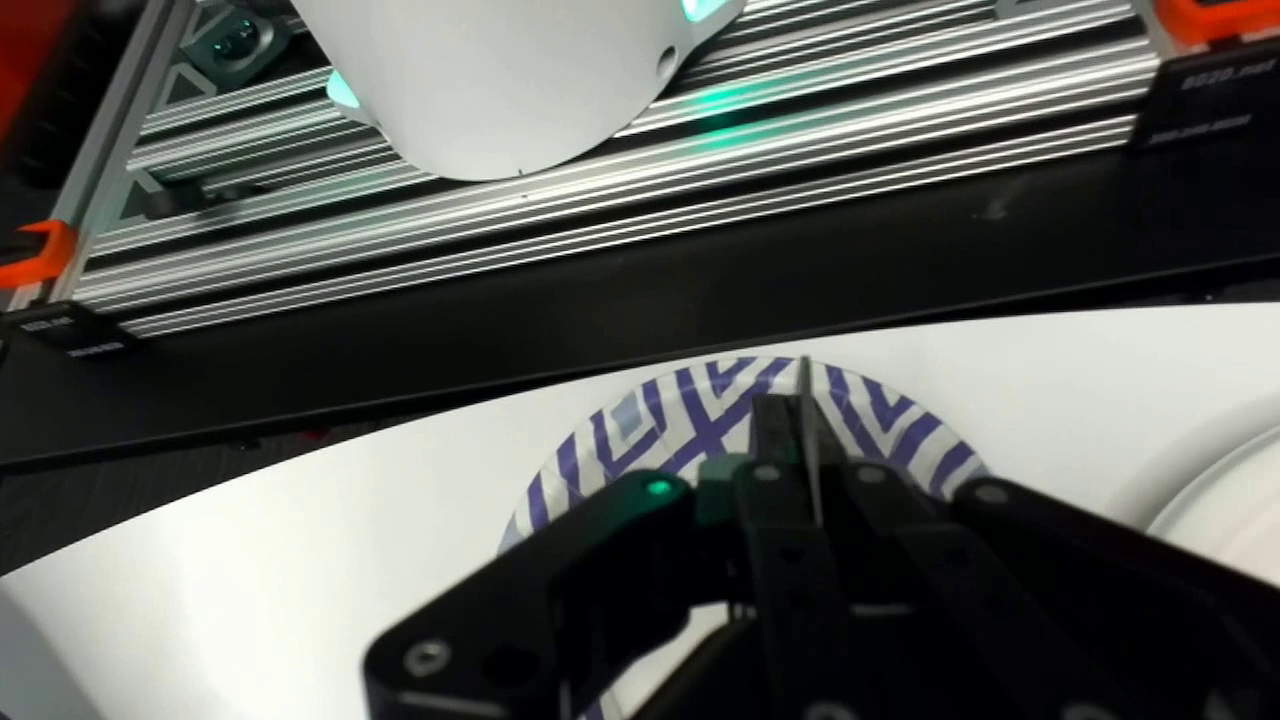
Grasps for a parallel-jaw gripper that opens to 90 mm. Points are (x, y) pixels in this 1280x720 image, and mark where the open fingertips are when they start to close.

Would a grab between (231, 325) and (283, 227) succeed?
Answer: No

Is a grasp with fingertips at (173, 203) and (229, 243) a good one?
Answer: Yes

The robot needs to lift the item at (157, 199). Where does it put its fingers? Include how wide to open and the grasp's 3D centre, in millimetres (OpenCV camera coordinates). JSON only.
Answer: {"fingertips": [[177, 265], [231, 179]], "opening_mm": 45, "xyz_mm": [-186, -60, 309]}

